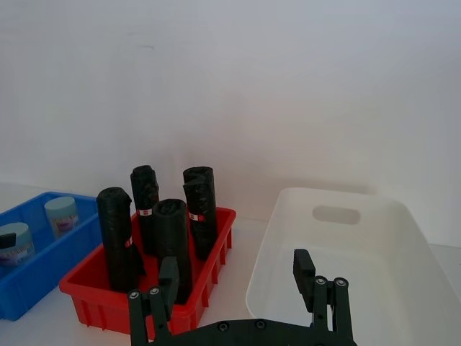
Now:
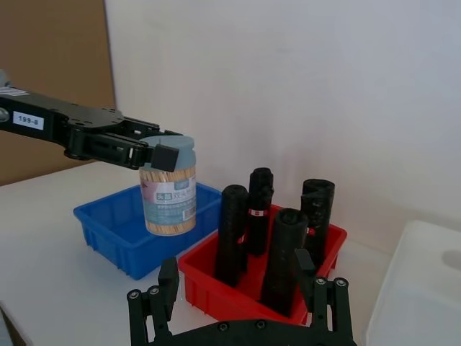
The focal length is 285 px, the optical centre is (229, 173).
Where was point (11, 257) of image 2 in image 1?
out of view
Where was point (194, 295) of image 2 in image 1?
[87, 314]
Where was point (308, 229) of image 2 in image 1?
[196, 216]
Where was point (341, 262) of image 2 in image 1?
[237, 239]
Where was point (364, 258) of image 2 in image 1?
[256, 231]
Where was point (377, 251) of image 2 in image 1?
[266, 223]
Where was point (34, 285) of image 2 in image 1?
out of view
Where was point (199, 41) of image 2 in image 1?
[53, 40]
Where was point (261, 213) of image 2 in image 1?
[150, 211]
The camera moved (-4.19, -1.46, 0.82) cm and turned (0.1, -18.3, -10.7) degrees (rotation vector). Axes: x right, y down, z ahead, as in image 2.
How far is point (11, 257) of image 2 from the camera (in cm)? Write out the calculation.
Match in image 1: out of view, so can't triangulate
Depth: about 47.6 cm
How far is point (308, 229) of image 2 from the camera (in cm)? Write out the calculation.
Match in image 1: (196, 216)
Lens distortion: small
Without the rotation = (196, 216) rotated by (-0.1, 18.3, 10.7) degrees = (280, 219)
Shift in x = 280 - 308 = -28 px
Pixels from centre = 280 - 229 = 51 px
Depth = (focal length * move right - pixels from centre * move ahead) / shift = (285 * (-4.19) - 51 * 0.82) / (-28) = (-1194.15 - 41.82) / (-28) = -1235.97 / (-28) = 44.1 cm
